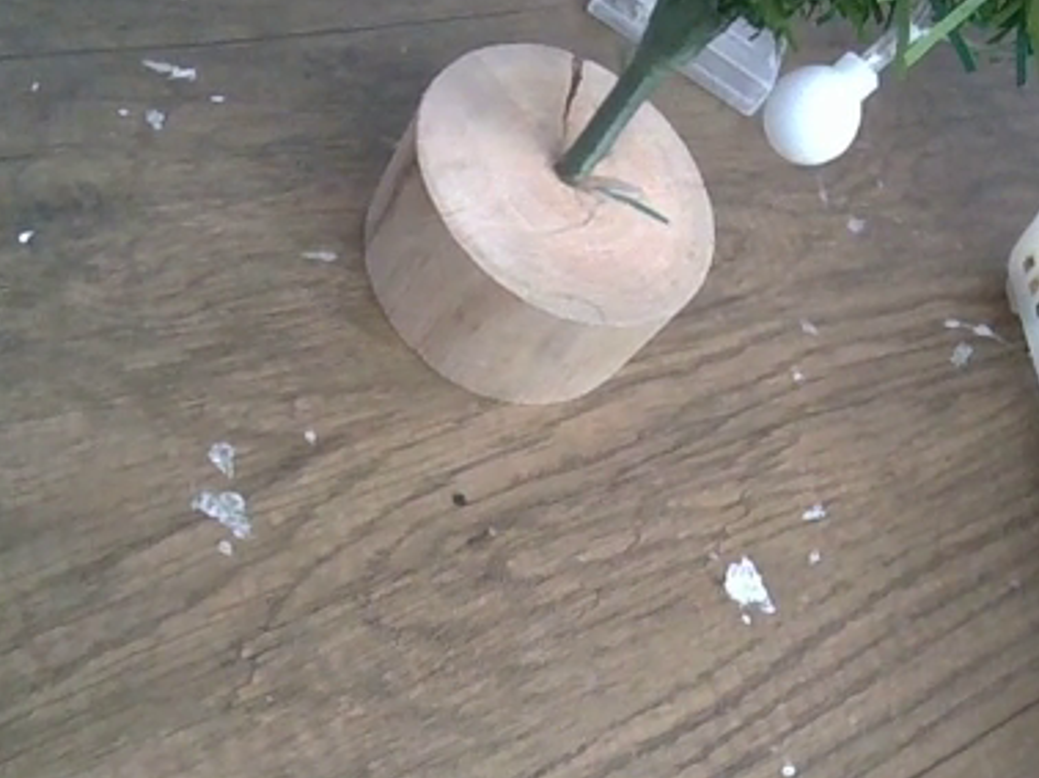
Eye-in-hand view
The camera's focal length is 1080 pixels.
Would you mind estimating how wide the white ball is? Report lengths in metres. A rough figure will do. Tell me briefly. Roughly 0.02 m.
